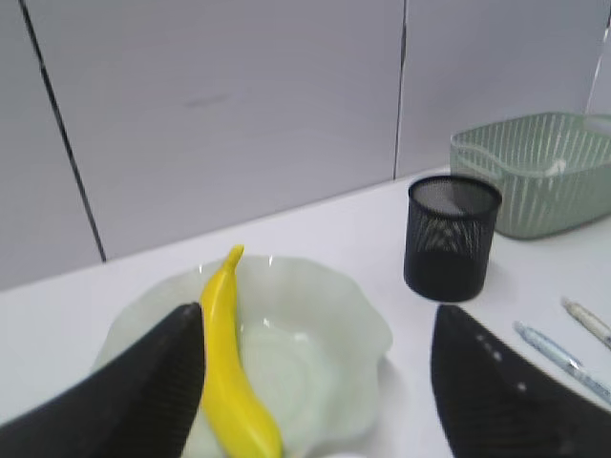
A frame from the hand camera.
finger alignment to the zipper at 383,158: No zipper in view.
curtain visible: False.
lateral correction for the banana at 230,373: Left.
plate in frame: True.
